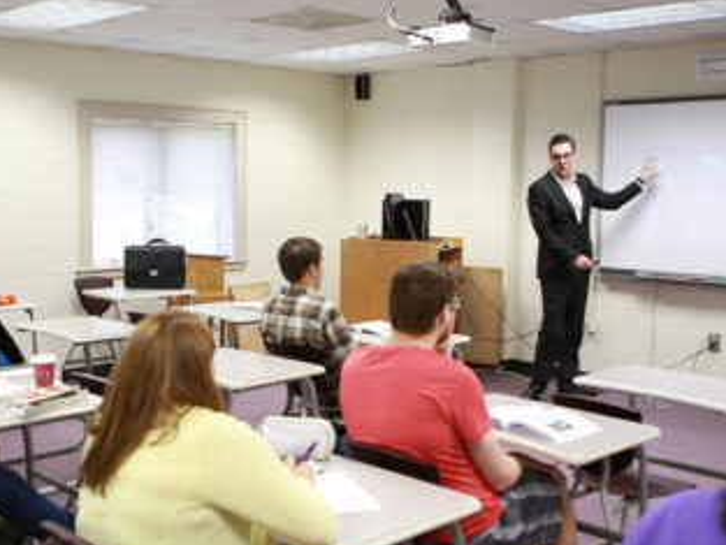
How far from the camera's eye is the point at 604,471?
10.2 feet

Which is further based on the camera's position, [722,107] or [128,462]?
[722,107]

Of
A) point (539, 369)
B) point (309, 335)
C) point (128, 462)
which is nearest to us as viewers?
point (128, 462)

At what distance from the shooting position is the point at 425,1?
5195mm

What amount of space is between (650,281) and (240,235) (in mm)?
3503

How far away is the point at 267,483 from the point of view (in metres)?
1.71

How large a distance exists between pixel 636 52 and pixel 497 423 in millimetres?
4975

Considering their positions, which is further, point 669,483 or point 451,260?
point 451,260

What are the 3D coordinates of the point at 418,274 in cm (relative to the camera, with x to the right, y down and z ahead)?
(16, 1, 258)

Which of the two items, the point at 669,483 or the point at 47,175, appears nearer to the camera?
the point at 669,483

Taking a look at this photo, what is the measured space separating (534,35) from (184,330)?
5.21 metres

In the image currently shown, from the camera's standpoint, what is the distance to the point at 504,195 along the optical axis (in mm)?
7718

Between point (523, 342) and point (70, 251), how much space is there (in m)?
3.84

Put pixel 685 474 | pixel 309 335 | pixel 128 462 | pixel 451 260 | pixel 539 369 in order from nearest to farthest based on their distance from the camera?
1. pixel 128 462
2. pixel 309 335
3. pixel 685 474
4. pixel 539 369
5. pixel 451 260

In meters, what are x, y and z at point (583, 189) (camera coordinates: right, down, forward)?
(1.57, -0.60, 6.61)

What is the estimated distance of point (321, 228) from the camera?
8.87m

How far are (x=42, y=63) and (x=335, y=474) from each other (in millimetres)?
5481

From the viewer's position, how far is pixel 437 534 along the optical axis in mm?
2451

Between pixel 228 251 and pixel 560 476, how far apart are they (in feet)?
18.7

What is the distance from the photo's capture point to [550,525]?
2716mm

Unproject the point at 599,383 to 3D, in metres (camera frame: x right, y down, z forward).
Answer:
(0.97, 0.46, 3.79)

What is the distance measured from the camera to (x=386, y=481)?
89.7 inches

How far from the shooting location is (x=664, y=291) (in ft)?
23.1
